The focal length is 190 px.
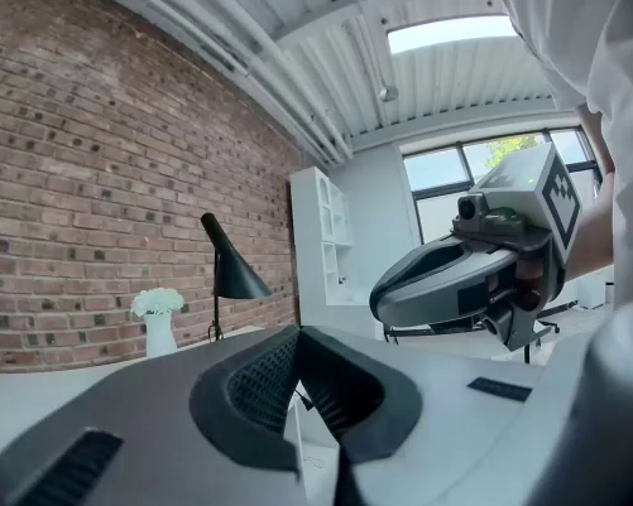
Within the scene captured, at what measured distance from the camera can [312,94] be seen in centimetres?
139.0

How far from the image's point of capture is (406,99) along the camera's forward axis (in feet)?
6.400

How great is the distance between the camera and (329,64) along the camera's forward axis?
4.584ft

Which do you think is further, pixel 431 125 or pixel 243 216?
pixel 431 125

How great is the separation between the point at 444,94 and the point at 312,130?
1909mm

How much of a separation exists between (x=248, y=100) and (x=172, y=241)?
1.384 m

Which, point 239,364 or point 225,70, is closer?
point 239,364

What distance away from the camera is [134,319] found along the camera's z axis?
0.546 metres

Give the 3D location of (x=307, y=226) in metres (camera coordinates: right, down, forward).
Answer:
(-0.073, -0.223, 1.595)

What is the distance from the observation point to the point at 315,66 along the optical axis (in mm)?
1363

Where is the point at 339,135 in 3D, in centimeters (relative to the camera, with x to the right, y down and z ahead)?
(29.4, -138.3, 201.7)

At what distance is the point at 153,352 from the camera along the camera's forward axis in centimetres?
36.7

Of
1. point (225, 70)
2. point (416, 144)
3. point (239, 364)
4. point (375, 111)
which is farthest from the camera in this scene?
point (416, 144)

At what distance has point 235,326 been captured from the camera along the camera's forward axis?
40.57 inches

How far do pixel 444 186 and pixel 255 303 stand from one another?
296.6 centimetres

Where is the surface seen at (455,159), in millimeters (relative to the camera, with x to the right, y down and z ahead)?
(2216, -1394, 2466)

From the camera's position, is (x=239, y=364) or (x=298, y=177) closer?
(x=239, y=364)

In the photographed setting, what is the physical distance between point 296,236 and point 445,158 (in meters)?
2.722

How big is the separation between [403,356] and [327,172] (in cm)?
302.8

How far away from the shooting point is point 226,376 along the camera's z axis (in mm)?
59

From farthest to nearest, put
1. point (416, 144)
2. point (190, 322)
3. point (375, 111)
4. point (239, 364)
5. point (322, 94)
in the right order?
point (416, 144) → point (375, 111) → point (322, 94) → point (190, 322) → point (239, 364)

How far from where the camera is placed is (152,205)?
25.17 inches

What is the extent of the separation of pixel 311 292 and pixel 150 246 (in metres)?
1.174
